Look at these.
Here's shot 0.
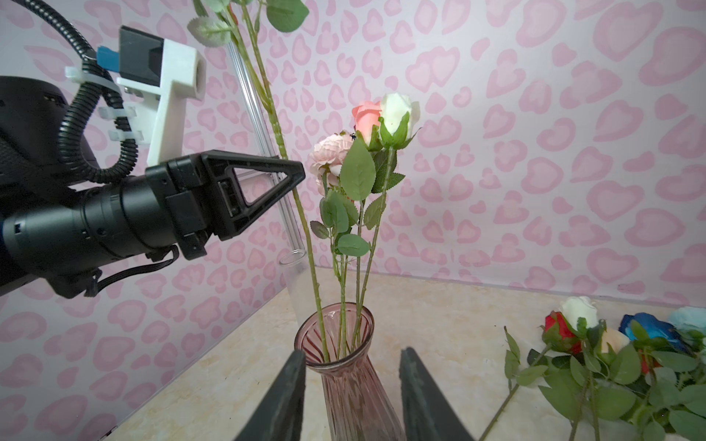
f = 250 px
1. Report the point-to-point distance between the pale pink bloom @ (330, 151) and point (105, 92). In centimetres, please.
Roughly 20.4 cm
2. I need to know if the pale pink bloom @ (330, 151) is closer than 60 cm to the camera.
Yes
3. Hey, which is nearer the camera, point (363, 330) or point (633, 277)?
Point (363, 330)
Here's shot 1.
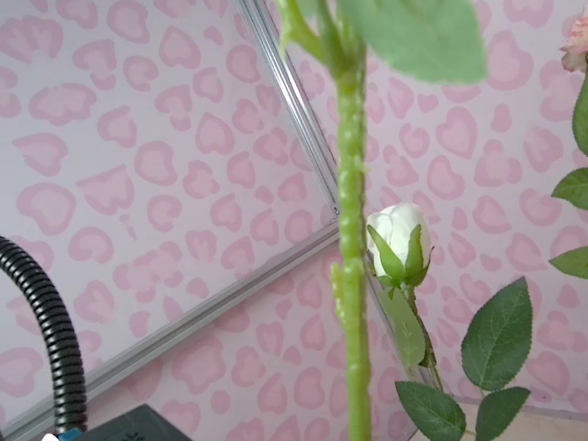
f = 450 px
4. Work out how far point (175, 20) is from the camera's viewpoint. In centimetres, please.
Roughly 83.7 cm
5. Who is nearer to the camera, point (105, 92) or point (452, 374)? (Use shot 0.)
Point (105, 92)
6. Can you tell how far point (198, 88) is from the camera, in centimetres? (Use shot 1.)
Roughly 83.5 cm
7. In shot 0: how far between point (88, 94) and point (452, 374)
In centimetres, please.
Roughly 55.5 cm
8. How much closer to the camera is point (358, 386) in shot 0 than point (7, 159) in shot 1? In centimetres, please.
39.4 cm
